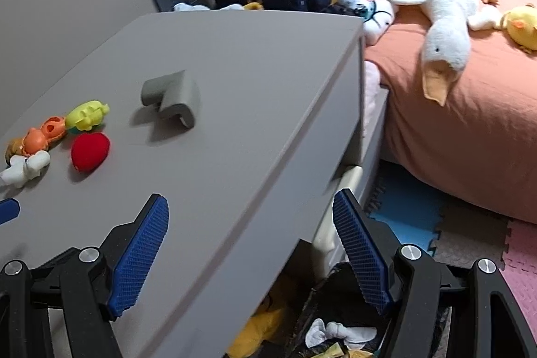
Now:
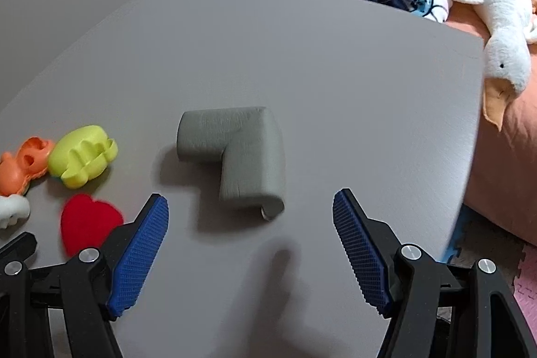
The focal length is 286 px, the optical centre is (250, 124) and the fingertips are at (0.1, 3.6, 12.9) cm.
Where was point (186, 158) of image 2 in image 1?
[146, 102]
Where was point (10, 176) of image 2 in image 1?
[35, 140]
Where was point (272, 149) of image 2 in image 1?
[187, 87]
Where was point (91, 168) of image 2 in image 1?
[92, 116]
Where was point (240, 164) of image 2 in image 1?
[169, 94]
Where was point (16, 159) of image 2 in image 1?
[40, 130]
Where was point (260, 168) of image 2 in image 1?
[178, 94]
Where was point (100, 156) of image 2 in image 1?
[98, 110]
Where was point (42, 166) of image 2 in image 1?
[59, 131]
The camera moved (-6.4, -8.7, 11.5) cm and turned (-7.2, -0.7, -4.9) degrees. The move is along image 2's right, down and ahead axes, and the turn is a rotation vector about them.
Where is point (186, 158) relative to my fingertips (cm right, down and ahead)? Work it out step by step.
Same point in image 1: (146, 102)
Lens distortion: small
With the camera's turn undone = (146, 102) rotated by (7.2, 0.7, 4.9) degrees = (152, 57)
Disparity in y = 57 − 158 = -101 px
Pixels from centre = 57 − 124 = -67 px
Depth = (focal length × move down − pixels from centre × move ahead) / disparity = (286 × (-8.7) − (-67) × 11.5) / (-101) = (-2488.2 − (-770.5)) / (-101) = -1717.7 / (-101) = 17.0 cm
Right of the camera = (x − centre x) × depth / focal length = (186 − 250) × 17.0 / 286 = -3.8 cm
Down from the camera = (y − centre y) × depth / focal length = (158 − 124) × 17.0 / 286 = 2.0 cm
From the fingertips = (right, down, depth) − fingertips = (-3.8, 2.0, 17.0) − (0.1, 3.6, 12.9) = (-3.9, -1.6, 4.1) cm
Would the fingertips close on that exact spot? no
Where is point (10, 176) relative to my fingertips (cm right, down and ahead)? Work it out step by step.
Same point in image 1: (35, 140)
Lens distortion: too large to triangulate
Estimated depth ≈ 17.9 cm
Right of the camera ≈ -20.8 cm
Down from the camera ≈ 4.5 cm
From the fingertips = (right, down, depth) − fingertips = (-20.8, 4.5, 17.9) − (0.1, 3.6, 12.9) = (-20.9, 0.9, 5.0) cm
Would the fingertips close on that exact spot? no
